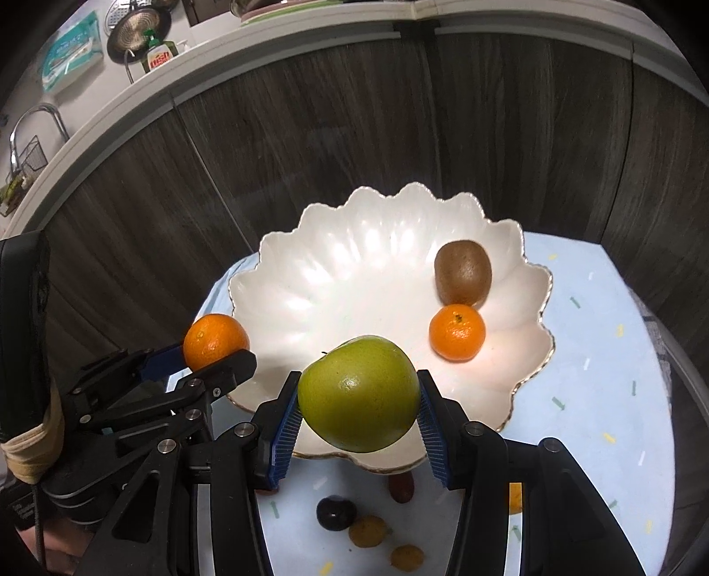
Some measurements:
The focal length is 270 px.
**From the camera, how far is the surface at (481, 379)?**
Looks like 193 mm.

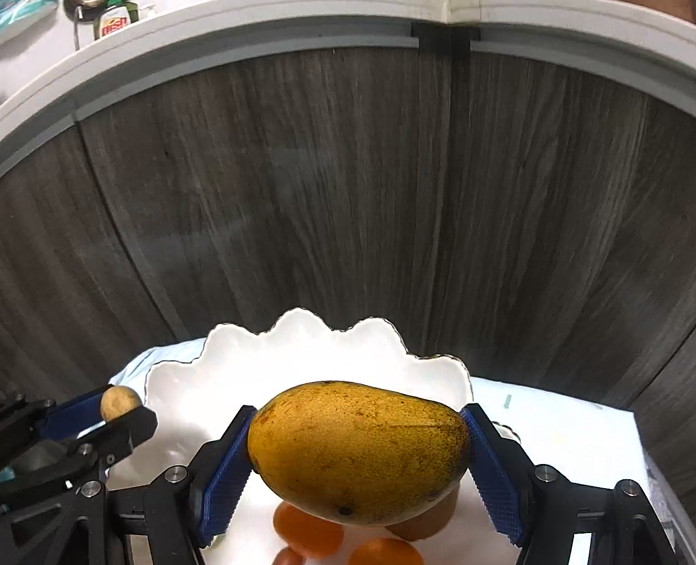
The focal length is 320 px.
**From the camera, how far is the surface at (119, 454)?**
Looks like 103 mm.

